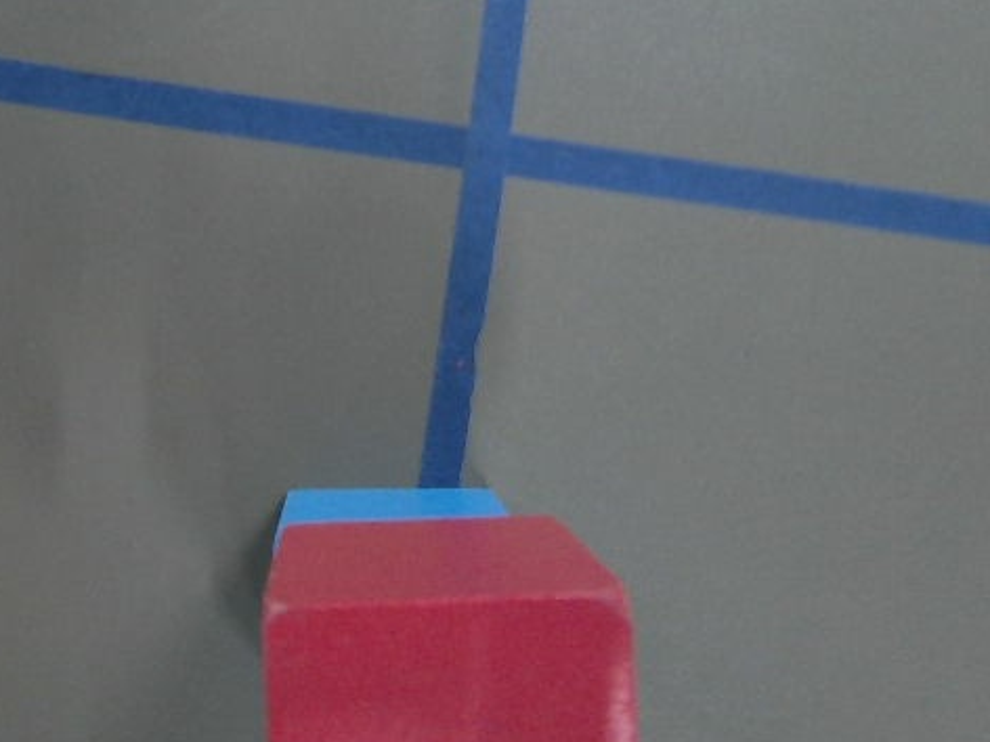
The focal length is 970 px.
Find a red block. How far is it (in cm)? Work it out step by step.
Location: (445, 650)
Edge pixels: (265, 649), (632, 649)
Apparent span = 632 − 265 = 367 px
Real span ≈ 5.3 cm
Distance = focal length × real span / apparent span = 970 × 5.3 / 367 = 14.0 cm
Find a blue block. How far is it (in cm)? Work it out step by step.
Location: (305, 504)
Edge pixels: (280, 518), (490, 490)
Apparent span = √((490 − 280)² + (518 − 490)²) = 212 px
Real span ≈ 4.9 cm
Distance = focal length × real span / apparent span = 970 × 4.9 / 212 = 22.4 cm
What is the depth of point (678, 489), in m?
0.23
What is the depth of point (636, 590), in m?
0.23
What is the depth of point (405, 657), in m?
0.14
